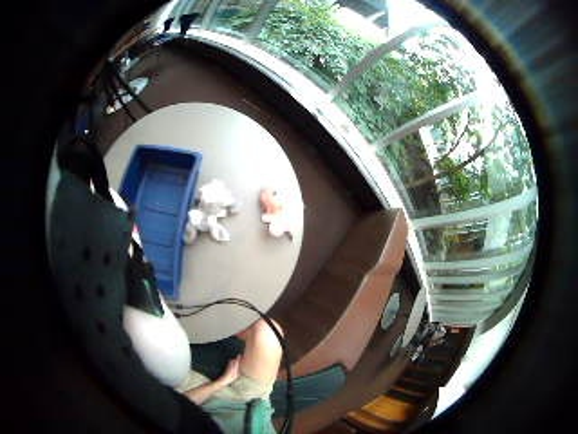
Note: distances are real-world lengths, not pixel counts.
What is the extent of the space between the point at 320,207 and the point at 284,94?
107.9cm

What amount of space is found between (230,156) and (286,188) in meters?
0.244

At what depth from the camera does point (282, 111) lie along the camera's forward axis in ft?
3.916

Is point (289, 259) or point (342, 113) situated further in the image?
point (342, 113)

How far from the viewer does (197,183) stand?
389mm

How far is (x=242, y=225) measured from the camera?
1.427 feet

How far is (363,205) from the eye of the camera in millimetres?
1384

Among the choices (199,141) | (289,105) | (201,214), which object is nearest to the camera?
(201,214)

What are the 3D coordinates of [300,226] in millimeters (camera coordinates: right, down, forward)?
(29, 69, 526)

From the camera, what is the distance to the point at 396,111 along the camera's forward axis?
821mm

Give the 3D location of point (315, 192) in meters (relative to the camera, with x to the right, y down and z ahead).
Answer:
(0.193, -0.146, 1.185)

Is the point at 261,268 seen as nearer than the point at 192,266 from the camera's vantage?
No

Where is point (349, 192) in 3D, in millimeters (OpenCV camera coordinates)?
(592, -175, 1370)

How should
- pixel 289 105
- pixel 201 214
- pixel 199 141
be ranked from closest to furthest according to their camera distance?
pixel 201 214 → pixel 199 141 → pixel 289 105

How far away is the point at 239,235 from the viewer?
42.2cm

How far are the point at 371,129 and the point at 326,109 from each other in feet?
1.589

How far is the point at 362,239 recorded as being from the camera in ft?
3.323

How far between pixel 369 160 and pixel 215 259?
1454 mm

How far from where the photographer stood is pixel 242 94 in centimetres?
112.2

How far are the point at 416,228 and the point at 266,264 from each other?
2089 millimetres

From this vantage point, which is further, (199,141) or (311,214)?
(311,214)

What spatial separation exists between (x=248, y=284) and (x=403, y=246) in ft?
3.840

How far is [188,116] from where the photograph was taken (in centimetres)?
39.1
